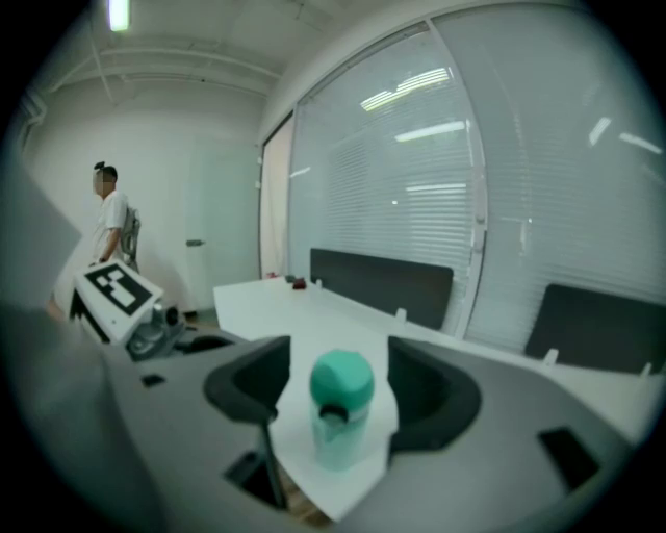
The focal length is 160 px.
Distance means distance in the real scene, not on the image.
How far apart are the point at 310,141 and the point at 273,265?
2008mm

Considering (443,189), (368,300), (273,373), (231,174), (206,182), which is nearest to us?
(273,373)

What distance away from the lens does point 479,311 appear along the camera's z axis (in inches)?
16.24

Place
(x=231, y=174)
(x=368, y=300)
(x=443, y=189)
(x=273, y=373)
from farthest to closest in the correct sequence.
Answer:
(x=231, y=174), (x=368, y=300), (x=443, y=189), (x=273, y=373)

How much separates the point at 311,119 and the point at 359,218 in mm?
982

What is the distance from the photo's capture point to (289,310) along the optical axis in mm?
675

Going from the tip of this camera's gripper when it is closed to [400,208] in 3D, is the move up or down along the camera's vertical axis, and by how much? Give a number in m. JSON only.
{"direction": "up", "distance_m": 0.276}

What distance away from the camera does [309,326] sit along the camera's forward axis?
0.563 meters

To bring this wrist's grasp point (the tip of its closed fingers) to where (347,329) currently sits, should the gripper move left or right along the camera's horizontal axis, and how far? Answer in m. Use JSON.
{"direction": "right", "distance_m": 0.047}

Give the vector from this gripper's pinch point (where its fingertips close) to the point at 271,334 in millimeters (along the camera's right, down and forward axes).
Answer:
(-221, 200, 389)

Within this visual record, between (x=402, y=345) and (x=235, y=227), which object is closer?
(x=402, y=345)

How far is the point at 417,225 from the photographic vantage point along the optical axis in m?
0.557

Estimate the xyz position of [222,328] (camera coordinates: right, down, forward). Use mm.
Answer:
(-432, 250, 489)

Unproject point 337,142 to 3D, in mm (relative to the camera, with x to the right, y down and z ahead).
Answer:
(8, -727, 805)

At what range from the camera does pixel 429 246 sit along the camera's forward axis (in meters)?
0.534

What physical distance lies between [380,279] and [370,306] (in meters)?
0.146

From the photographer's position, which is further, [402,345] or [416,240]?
[416,240]

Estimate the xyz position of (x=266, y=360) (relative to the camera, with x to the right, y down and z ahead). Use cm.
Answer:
(-3.2, 4.6, 6.2)

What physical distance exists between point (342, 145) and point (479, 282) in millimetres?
942

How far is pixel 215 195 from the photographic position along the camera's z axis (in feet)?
5.216

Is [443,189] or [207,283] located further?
[207,283]

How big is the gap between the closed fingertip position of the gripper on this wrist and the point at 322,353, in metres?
0.385

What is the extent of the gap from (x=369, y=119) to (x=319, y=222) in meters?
0.660

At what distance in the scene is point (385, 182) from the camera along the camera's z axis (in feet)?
2.077

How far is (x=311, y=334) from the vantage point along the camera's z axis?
0.513m

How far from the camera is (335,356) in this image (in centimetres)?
12.5

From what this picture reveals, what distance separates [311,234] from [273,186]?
162.1cm
